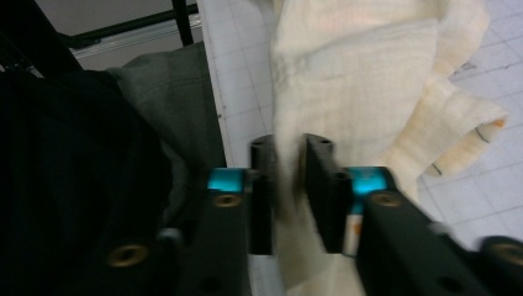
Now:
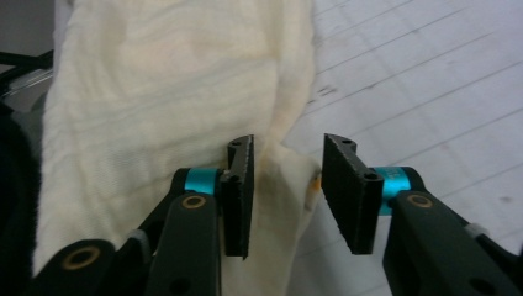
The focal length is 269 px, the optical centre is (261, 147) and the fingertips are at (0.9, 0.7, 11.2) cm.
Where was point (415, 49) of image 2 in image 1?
out of view
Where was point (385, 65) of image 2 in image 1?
[517, 54]
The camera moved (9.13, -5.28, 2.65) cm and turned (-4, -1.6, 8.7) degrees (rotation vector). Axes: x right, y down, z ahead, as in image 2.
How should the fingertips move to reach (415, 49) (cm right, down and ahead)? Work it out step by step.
In image 1: out of view, so can't triangulate
Depth ~ 13.1 cm
Right of the camera = (x - centre x) * depth / focal length = (415 - 261) * 13.1 / 269 = 7.5 cm
Down from the camera = (y - centre y) * depth / focal length = (49 - 147) * 13.1 / 269 = -4.8 cm
From the fingertips = (right, down, depth) - fingertips = (7.5, -4.8, 13.1) - (0.9, 0.7, 11.2) = (6.6, -5.5, 1.9) cm
If I closed now, would that point be between the fingertips? no
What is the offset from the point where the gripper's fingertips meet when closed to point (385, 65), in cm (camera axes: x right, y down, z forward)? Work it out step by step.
In image 1: (517, 54)
Lens distortion: small
Corrected for the turn = (517, 54) rotated by (4, 1.6, -8.7) degrees = (521, -12)
Disparity in x = 521 - 385 = 136 px
Pixels from centre = 521 - 261 = 260 px
Depth = (focal length * move right - pixels from centre * move ahead) / disparity = (269 * 9.13 - 260 * 2.65) / 136 = (2455.97 - 689) / 136 = 1766.97 / 136 = 13.0 cm
Right of the camera = (x - centre x) * depth / focal length = (385 - 261) * 13.0 / 269 = 6.0 cm
Down from the camera = (y - centre y) * depth / focal length = (65 - 147) * 13.0 / 269 = -4.0 cm
From the fingertips = (right, down, depth) - fingertips = (6.0, -4.0, 13.0) - (0.9, 0.7, 11.2) = (5.1, -4.7, 1.8) cm
If I closed now, would that point be between the fingertips? no
